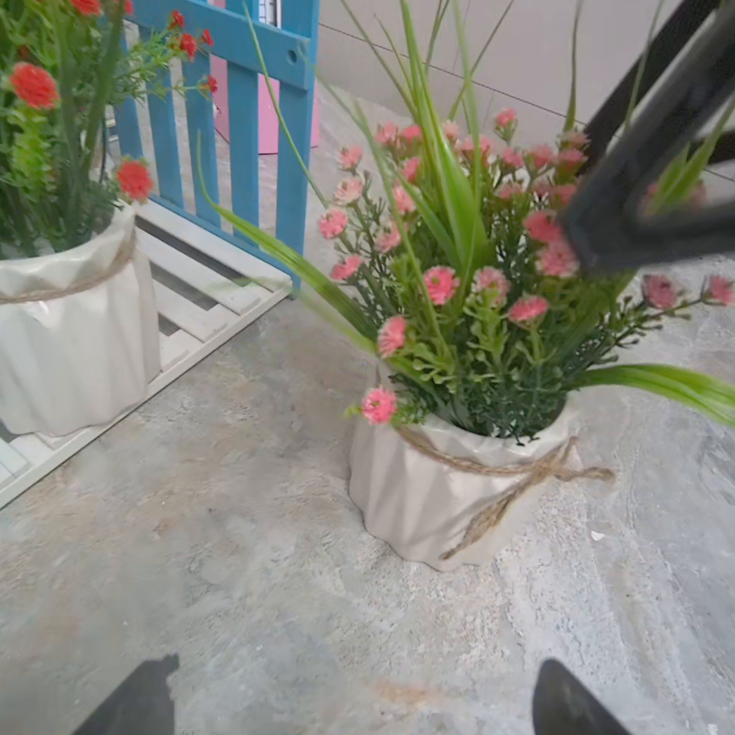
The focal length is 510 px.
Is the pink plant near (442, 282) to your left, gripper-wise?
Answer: No
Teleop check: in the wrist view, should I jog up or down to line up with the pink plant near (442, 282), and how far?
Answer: 2 in up
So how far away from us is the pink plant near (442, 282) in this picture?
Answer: 6 in
